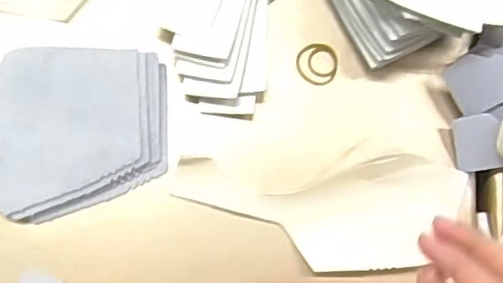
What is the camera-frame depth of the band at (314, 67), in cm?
39.5
